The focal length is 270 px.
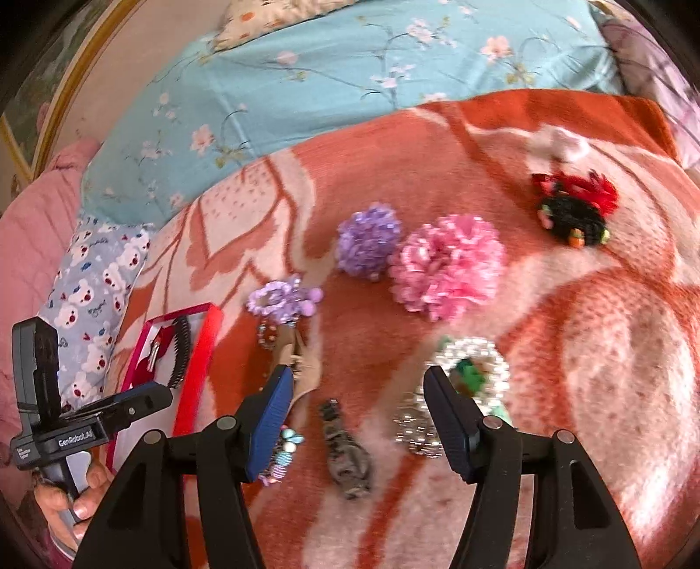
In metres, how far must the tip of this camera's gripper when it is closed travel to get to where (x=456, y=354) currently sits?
0.070

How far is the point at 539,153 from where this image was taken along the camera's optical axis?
0.244 m

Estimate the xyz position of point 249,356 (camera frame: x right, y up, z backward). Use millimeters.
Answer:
(-125, -66, -295)

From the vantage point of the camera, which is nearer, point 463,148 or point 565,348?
point 565,348

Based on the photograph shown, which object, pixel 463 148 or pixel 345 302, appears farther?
pixel 463 148

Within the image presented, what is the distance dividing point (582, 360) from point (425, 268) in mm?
139

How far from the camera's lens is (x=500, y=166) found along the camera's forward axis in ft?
0.839

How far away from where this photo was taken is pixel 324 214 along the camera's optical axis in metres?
0.366

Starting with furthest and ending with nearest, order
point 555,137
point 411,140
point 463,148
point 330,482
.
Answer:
point 411,140 > point 463,148 > point 555,137 > point 330,482

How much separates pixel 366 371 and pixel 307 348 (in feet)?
0.263

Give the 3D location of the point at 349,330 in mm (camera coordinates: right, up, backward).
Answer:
(-6, -28, -248)

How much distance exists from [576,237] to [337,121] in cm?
41.0

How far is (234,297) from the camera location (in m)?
0.359

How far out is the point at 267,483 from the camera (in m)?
0.186

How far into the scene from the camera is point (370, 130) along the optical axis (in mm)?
367

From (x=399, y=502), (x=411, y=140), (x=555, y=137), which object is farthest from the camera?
(x=411, y=140)

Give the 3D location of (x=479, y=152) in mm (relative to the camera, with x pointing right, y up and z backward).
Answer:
(161, 193, -287)

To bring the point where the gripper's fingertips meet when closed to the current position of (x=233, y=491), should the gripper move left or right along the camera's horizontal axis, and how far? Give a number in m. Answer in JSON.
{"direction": "left", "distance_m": 0.030}

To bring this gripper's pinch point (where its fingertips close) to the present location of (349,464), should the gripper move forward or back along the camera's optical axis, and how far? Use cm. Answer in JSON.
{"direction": "forward", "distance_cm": 3.0}

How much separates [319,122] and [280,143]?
0.276 feet

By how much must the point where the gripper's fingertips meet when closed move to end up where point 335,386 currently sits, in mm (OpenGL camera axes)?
(-18, -37, -92)

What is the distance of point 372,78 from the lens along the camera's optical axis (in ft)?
1.119

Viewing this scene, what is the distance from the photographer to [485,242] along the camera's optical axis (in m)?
0.180

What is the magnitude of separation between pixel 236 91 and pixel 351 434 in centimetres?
53.6

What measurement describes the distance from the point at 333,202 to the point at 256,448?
350mm

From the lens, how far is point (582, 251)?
0.169 meters

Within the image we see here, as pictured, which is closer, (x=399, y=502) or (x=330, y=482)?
(x=399, y=502)
